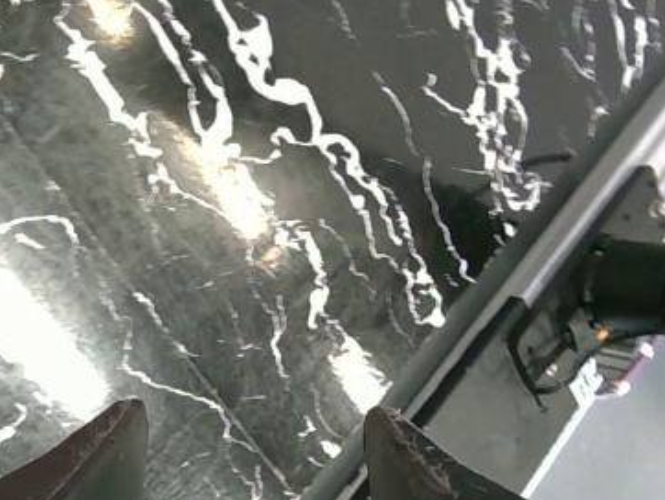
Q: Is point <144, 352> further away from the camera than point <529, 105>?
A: no
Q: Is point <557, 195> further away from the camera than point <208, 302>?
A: yes
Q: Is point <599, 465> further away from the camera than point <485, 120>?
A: yes
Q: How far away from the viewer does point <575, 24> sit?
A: 51.0 cm
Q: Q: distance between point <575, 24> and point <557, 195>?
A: 11.3 cm
